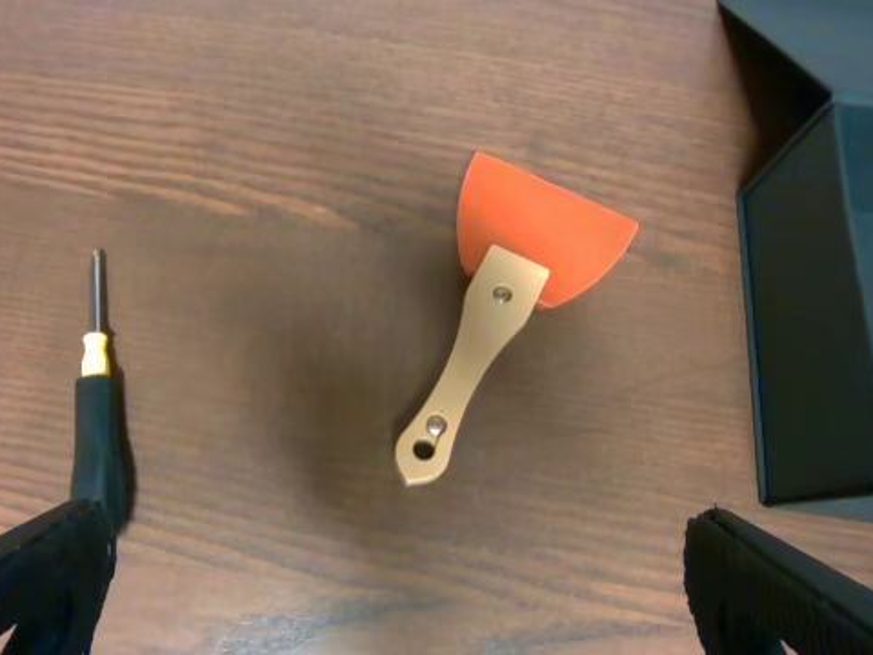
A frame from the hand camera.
Should a hand pushing the screwdriver @ column 97, row 475 toward the gripper rest on its left side, camera's view?
Answer: yes
If I nudge the scraper @ column 546, row 239 away from the screwdriver @ column 97, row 475, which way does it travel in the photo, right or left?
Answer: right
